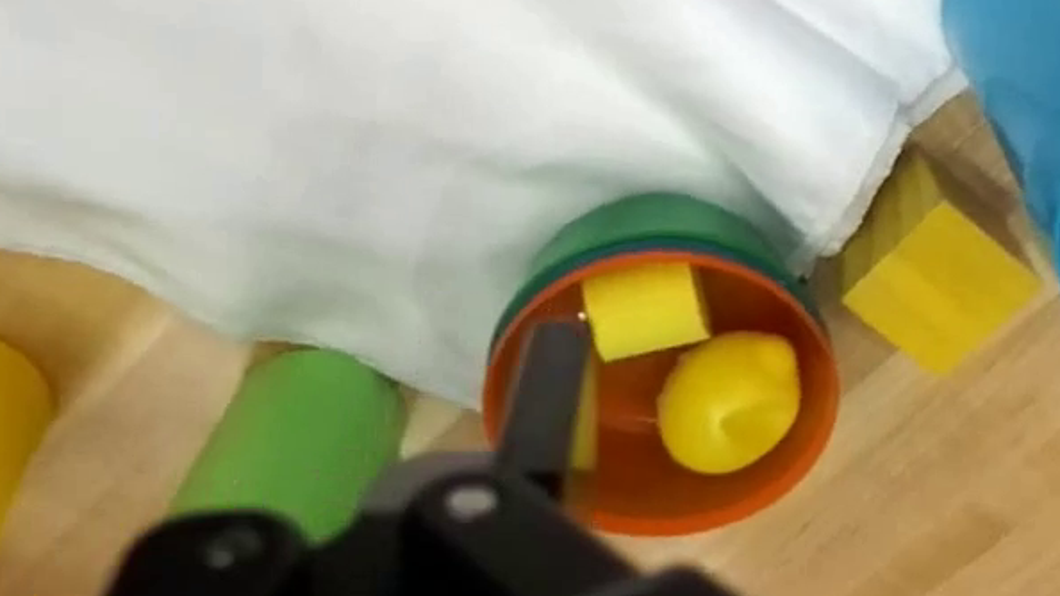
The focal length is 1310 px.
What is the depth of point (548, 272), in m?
0.442
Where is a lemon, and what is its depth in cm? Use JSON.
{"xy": [730, 404], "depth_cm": 45.1}
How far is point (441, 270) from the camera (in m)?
0.480
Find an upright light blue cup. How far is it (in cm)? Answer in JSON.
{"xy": [1059, 41], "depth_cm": 34.8}
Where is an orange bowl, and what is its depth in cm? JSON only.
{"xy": [637, 496], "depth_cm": 48.9}
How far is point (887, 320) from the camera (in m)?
0.452
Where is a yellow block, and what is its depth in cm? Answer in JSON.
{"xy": [941, 286], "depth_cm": 44.6}
